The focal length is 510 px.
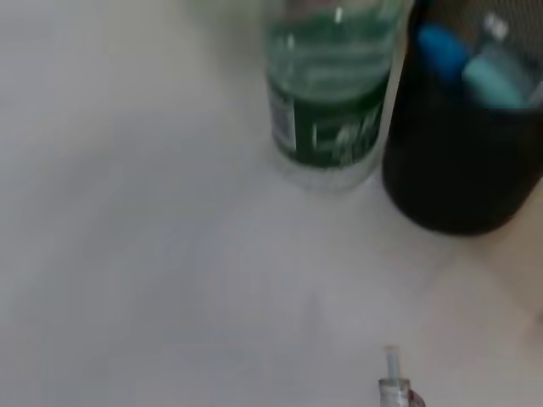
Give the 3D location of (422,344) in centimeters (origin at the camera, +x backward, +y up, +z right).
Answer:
(-25.0, -6.8, 7.1)

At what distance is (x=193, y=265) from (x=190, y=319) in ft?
0.094

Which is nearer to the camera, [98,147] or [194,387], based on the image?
[194,387]

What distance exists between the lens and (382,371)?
0.246 meters

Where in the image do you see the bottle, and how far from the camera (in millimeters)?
[327,93], 230 millimeters

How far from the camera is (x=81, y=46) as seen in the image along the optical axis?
0.350 meters

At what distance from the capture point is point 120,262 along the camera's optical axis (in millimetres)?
279

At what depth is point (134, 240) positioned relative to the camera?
284mm

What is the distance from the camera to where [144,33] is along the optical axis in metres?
0.352

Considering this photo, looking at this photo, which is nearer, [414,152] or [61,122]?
[414,152]

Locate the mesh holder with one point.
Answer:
[467, 144]

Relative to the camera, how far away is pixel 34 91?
0.335 metres

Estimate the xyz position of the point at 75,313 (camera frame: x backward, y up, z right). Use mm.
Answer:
(-267, -56, -104)

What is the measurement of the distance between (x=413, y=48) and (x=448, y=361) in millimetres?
145

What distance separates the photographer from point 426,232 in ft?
0.908

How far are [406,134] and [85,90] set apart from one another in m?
0.208

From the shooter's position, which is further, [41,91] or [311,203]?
[41,91]

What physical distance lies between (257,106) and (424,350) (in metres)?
0.171

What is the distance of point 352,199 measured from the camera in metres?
0.288
